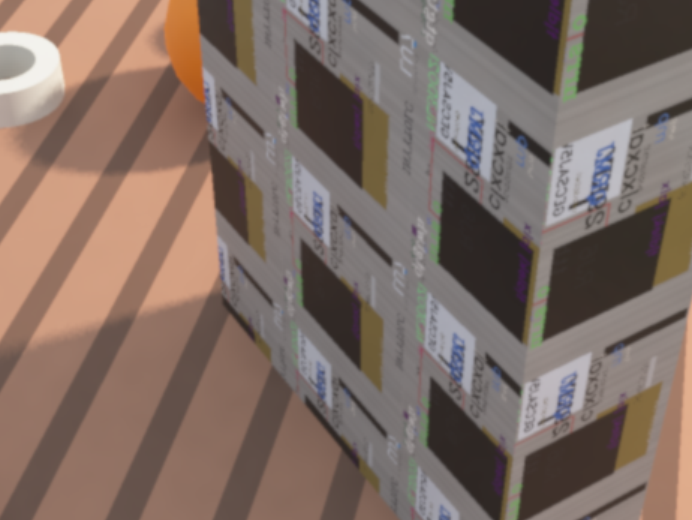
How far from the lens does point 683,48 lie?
299 mm

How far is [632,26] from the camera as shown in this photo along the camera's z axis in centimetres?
28.4

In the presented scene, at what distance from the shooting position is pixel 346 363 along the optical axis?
1.445 feet

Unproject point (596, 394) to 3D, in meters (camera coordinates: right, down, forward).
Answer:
(0.070, 0.037, 0.367)

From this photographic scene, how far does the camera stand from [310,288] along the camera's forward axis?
17.49 inches

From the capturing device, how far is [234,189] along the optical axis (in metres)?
0.47

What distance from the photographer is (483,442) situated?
0.37 metres

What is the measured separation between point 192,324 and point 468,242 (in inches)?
8.13

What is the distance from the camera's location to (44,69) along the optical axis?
0.63 metres

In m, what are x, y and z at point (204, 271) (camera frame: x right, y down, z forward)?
(-0.059, 0.005, 0.547)

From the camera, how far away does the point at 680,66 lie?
0.30 m

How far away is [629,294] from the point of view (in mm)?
346

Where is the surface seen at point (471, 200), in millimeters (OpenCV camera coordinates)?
(31, -15, 332)
